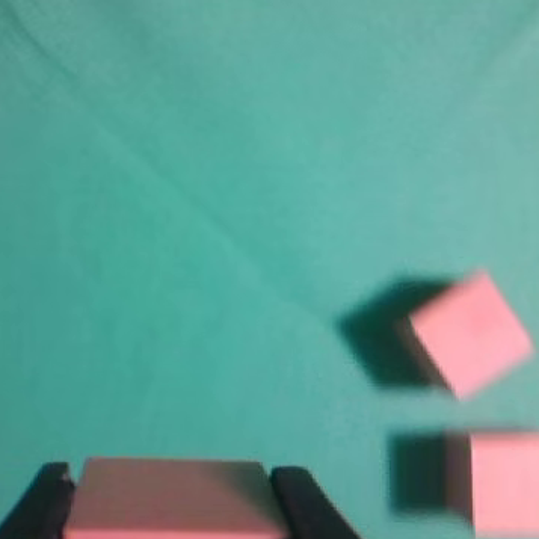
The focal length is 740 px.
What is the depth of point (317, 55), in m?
0.29
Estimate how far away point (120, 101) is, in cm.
29.1
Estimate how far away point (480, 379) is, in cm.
25.4
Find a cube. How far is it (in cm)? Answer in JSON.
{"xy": [503, 483], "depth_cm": 25.2}
